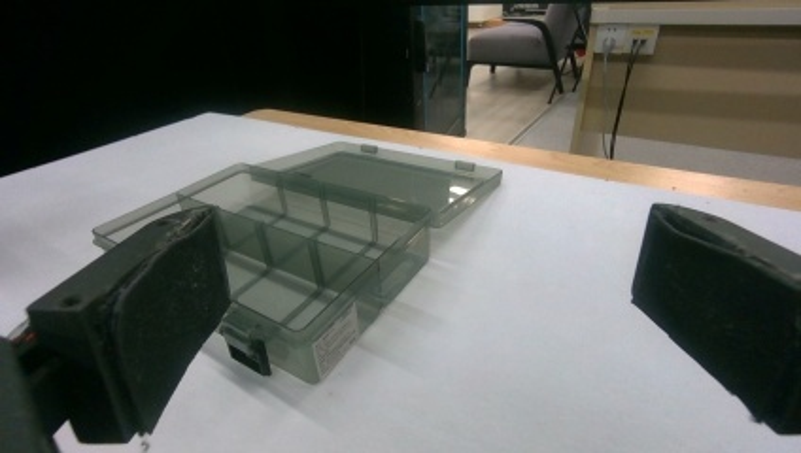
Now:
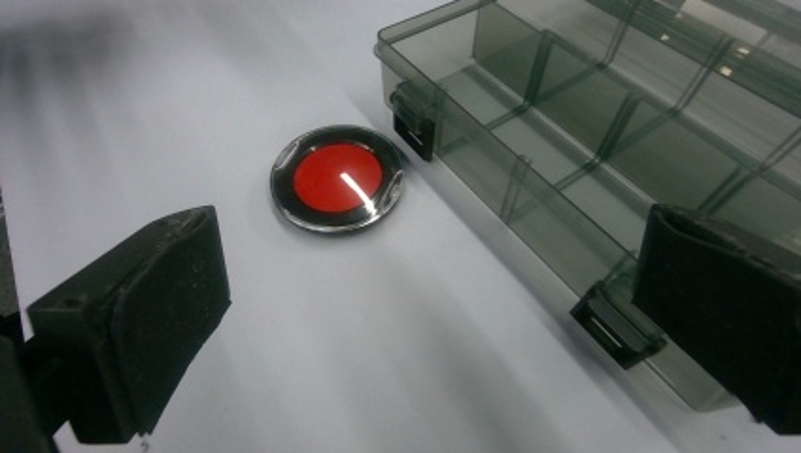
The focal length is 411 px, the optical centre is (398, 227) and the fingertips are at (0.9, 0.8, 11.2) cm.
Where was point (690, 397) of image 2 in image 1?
[309, 378]
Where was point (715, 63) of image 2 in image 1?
[324, 195]
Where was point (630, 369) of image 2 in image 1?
[272, 376]
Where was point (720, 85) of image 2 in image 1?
[334, 205]
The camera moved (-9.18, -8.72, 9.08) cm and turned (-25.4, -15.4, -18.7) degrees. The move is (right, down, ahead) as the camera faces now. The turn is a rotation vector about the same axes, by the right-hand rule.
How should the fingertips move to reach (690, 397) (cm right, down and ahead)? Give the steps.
In image 1: (309, 378)
Lens distortion: small
Corrected for the turn = (309, 378) rotated by (25.4, 15.4, 18.7) degrees = (411, 174)
Parallax in x = 411 − 690 = -279 px
Pixels from centre = 411 − 398 = 13 px
Depth = (focal length × move right − pixels from centre × move ahead) ÷ parallax = (411 × (-9.18) − 13 × 9.08) ÷ (-279) = (-3772.98 − 118.04) ÷ (-279) = -3891.02 ÷ (-279) = 13.9 cm
Right of the camera = (x − centre x) × depth ÷ focal length = (690 − 398) × 13.9 ÷ 411 = 9.9 cm
Down from the camera = (y − centre y) × depth ÷ focal length = (397 − 227) × 13.9 ÷ 411 = 5.7 cm
From the fingertips = (right, down, depth) − fingertips = (9.9, 5.7, 13.9) − (0.9, 0.8, 11.2) = (9.0, 4.9, 2.7) cm
Would the fingertips close on that exact spot? no
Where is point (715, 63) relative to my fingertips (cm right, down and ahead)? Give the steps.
In image 1: (324, 195)
Lens distortion: small
Corrected for the turn = (324, 195) rotated by (25.4, 15.4, 18.7) degrees = (482, -13)
Parallax in x = 482 − 715 = -233 px
Pixels from centre = 482 − 398 = 84 px
Depth = (focal length × move right − pixels from centre × move ahead) ÷ parallax = (411 × (-9.18) − 84 × 9.08) ÷ (-233) = (-3772.98 − 762.72) ÷ (-233) = -4535.7 ÷ (-233) = 19.5 cm
Right of the camera ≈ 15.2 cm
Down from the camera ≈ -7.9 cm
From the fingertips = (right, down, depth) − fingertips = (15.2, -7.9, 19.5) − (0.9, 0.8, 11.2) = (14.3, -8.7, 8.3) cm
Would the fingertips close on that exact spot? no
